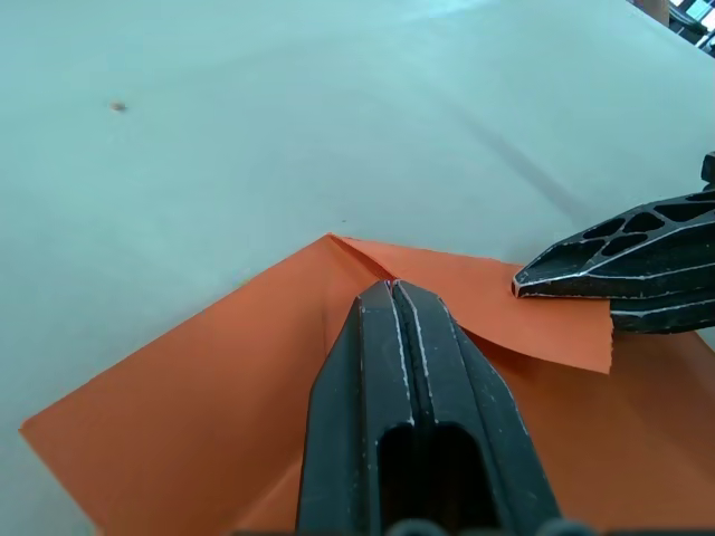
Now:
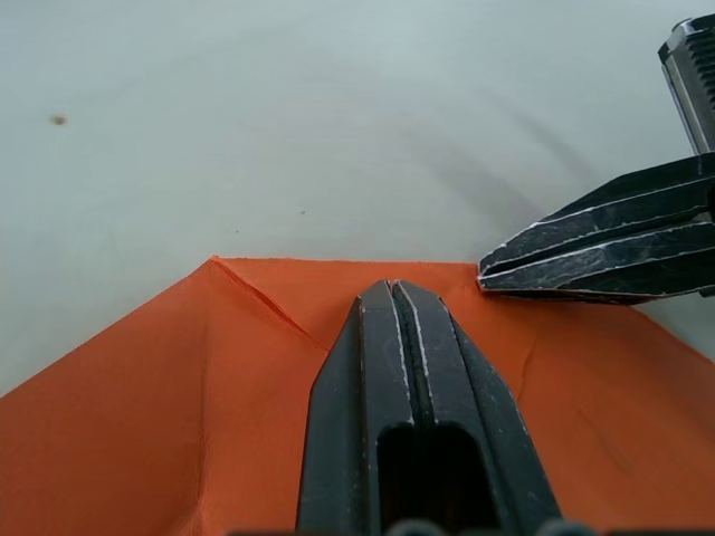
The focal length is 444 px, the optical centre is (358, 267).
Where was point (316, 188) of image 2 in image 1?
[359, 199]
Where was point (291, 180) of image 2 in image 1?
[335, 189]
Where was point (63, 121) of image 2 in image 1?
[123, 107]
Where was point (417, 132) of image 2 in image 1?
[451, 157]
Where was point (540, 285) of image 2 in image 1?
moved
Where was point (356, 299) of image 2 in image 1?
on the gripper
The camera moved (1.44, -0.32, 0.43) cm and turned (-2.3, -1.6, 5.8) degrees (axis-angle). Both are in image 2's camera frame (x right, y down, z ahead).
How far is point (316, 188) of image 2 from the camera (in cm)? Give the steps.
Same point in image 1: (359, 199)
Lens distortion: small
Without the rotation = (359, 199) rotated by (2.3, 1.6, -5.8) degrees = (364, 180)
Parallax in x = 364 - 316 = 48 px
Pixels from centre = 364 - 358 = 6 px
Depth = (focal length × move right - pixels from centre × move ahead) / parallax = (444 × 1.44 - 6 × 0.43) / 48 = (639.36 - 2.58) / 48 = 636.78 / 48 = 13.3 cm
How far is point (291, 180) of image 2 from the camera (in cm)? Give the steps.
Same point in image 1: (335, 189)
Lens distortion: small
Without the rotation = (335, 189) rotated by (2.3, 1.6, -5.8) degrees = (339, 173)
Parallax in x = 339 - 291 = 48 px
Pixels from centre = 339 - 358 = -19 px
Depth = (focal length × move right - pixels from centre × move ahead) / parallax = (444 × 1.44 - (-19) × 0.43) / 48 = (639.36 - (-8.17)) / 48 = 647.53 / 48 = 13.5 cm
